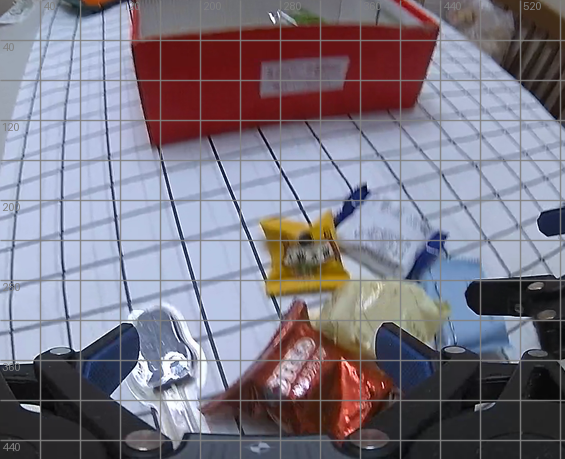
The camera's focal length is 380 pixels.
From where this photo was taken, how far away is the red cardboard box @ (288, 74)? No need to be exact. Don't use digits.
Thirty-one centimetres
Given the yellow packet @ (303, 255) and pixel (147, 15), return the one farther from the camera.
Pixel (147, 15)
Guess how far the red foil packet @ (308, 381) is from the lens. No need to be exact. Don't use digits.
Seventeen centimetres
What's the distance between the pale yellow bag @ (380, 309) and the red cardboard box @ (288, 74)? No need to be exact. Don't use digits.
Twenty-one centimetres
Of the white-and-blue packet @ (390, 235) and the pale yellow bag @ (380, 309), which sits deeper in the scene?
The white-and-blue packet
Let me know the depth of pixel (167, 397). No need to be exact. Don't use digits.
Twenty-one centimetres
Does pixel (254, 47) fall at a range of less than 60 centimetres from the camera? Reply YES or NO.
YES
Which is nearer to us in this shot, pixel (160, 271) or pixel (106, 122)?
Pixel (160, 271)
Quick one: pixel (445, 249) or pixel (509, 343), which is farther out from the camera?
Pixel (445, 249)
